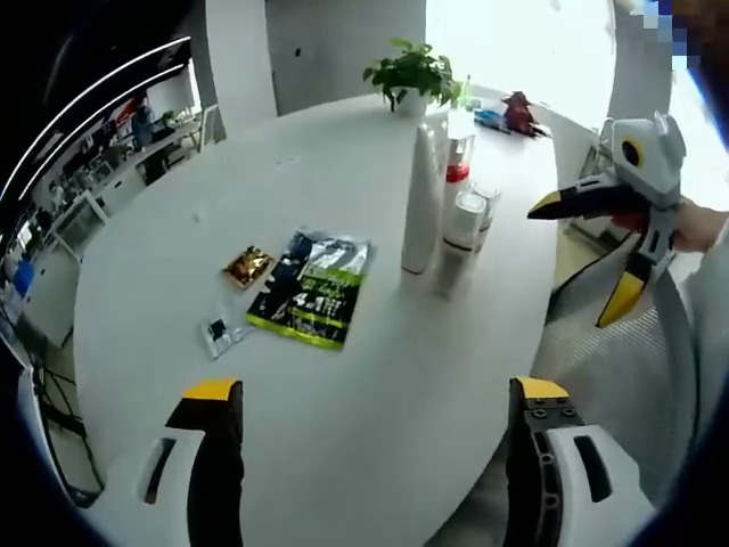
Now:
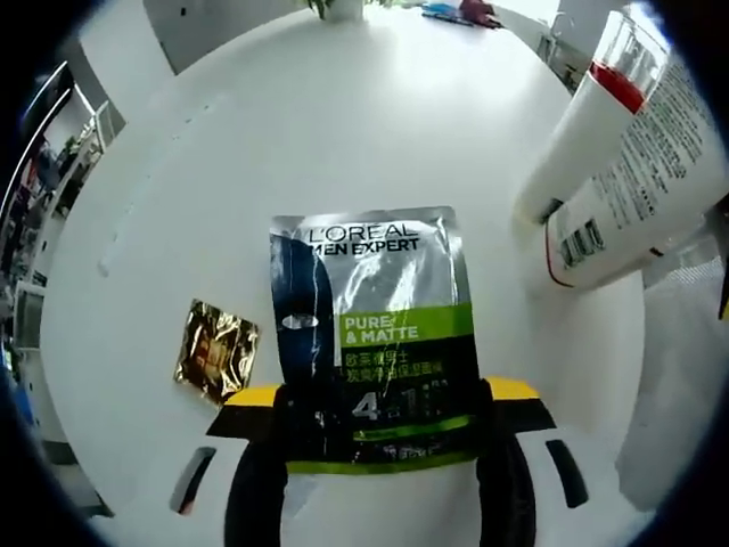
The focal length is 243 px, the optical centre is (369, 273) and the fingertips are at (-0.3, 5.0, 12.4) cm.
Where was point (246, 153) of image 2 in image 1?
[303, 194]
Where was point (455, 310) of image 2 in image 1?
[354, 276]
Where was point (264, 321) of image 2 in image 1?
[276, 258]
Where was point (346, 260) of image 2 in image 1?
[321, 246]
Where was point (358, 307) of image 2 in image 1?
[316, 263]
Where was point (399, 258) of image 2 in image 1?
[342, 251]
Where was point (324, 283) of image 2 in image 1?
[308, 251]
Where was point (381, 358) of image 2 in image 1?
[316, 282]
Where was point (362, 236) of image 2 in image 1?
[332, 240]
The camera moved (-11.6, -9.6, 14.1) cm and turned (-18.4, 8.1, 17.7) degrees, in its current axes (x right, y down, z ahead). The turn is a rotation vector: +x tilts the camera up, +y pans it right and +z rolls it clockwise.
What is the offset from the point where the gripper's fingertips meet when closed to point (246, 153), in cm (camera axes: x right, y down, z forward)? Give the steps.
Match in image 1: (303, 194)
Lens distortion: too large to triangulate
Estimated depth ≈ 18.5 cm
Right of the camera ≈ -11.5 cm
Down from the camera ≈ -11.3 cm
Offset = (right, down, depth) - fingertips = (-11.5, -11.3, 18.5) - (-0.3, 5.0, 12.4) = (-11.2, -16.3, 6.1) cm
Between the fingers? no
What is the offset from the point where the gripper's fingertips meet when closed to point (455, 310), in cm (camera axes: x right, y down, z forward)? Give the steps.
Match in image 1: (354, 276)
Lens distortion: small
With the camera's turn undone = (354, 276) rotated by (18.4, -8.1, -17.7) degrees = (307, 206)
Disparity in x = 307 - 455 = -148 px
Pixels from centre = 307 - 369 = -62 px
Depth = (focal length × move right - pixels from centre × move ahead) / disparity = (243 × (-11.6) - (-62) × 14.1) / (-148) = (-2818.8 - (-874.2)) / (-148) = -1944.6 / (-148) = 13.1 cm
Right of the camera ≈ 4.9 cm
Down from the camera ≈ 2.1 cm
Offset = (right, down, depth) - fingertips = (4.9, 2.1, 13.1) - (-0.3, 5.0, 12.4) = (5.2, -2.9, 0.7) cm
Between the fingers? no
